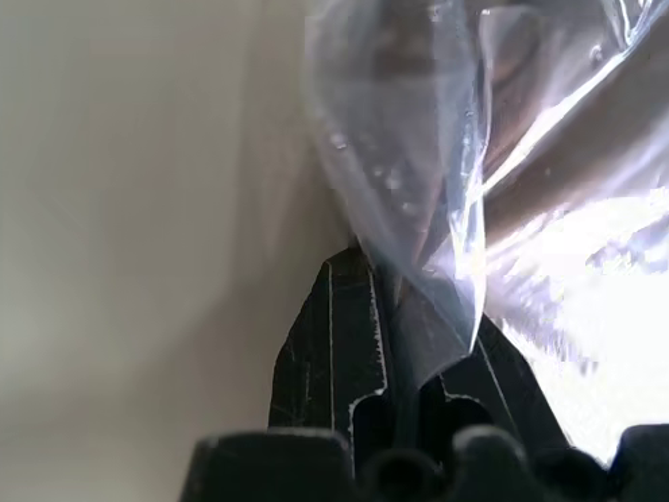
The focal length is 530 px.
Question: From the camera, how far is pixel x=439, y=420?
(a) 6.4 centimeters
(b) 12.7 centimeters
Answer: (a)

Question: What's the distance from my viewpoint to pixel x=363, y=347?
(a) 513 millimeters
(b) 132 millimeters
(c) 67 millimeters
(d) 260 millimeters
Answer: (c)

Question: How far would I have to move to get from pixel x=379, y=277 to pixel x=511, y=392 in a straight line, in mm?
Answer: 24 millimeters

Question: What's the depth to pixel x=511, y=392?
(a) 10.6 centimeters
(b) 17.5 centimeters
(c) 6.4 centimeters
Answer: (c)

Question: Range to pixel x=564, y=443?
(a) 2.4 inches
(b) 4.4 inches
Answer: (a)

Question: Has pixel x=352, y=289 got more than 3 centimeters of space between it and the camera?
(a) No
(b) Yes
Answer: (b)

